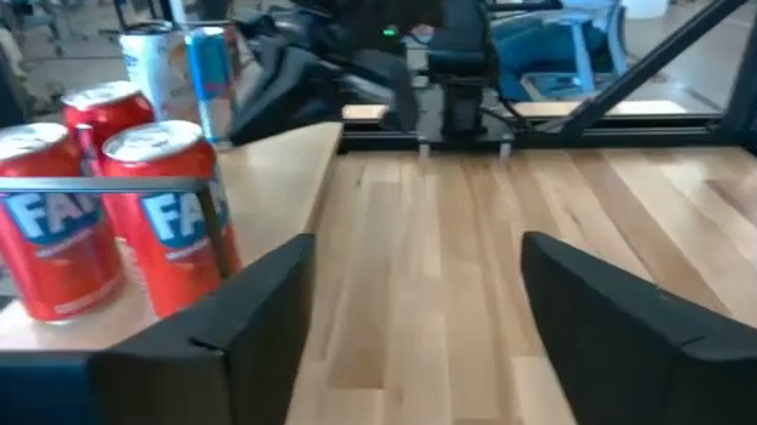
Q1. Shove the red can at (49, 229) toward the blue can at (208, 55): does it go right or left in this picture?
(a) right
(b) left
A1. a

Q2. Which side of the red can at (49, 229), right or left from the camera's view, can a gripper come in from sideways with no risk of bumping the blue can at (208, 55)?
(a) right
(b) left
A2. b

